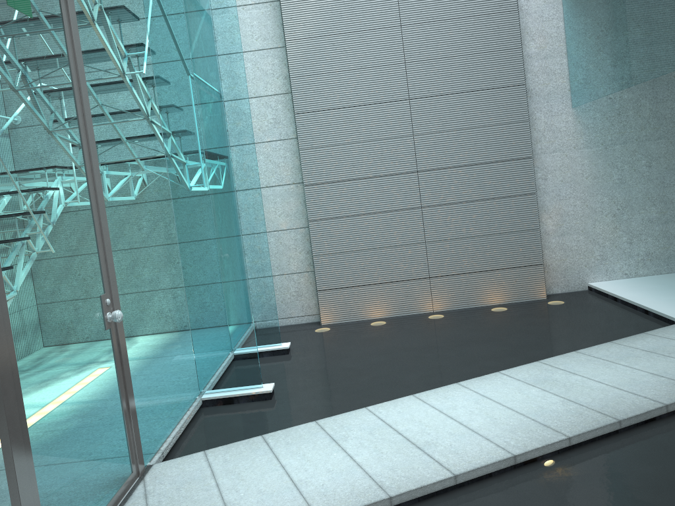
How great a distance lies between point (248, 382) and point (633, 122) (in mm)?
4023

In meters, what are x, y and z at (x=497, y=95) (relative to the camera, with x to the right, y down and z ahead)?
(1.37, -1.18, 4.99)

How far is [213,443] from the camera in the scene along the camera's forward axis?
2.90 metres

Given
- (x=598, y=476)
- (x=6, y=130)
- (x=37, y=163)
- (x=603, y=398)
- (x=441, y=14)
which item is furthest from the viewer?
(x=441, y=14)

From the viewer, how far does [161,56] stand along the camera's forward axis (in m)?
3.33

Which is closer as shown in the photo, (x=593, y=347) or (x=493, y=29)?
(x=593, y=347)

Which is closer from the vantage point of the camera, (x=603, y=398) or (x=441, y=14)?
(x=603, y=398)

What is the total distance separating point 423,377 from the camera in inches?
137

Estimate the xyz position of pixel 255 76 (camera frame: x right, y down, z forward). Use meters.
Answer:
(-0.73, -1.39, 5.20)

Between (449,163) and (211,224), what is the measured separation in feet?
7.92

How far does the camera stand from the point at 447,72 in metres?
4.99

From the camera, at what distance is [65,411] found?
6.46 ft

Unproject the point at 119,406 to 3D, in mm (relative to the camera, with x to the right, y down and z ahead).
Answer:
(-890, 712, 2387)

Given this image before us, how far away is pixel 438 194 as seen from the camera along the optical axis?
5.06 meters

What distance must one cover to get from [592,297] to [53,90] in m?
4.40

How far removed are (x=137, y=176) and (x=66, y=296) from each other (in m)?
0.96

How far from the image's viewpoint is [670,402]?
257 cm

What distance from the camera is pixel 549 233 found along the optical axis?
5247mm

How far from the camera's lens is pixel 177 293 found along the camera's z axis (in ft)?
10.8

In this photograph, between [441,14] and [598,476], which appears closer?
[598,476]

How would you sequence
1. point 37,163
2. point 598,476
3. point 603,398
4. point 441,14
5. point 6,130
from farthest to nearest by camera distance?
point 441,14, point 603,398, point 598,476, point 37,163, point 6,130

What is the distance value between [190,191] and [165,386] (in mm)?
1109

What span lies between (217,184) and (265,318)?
138cm
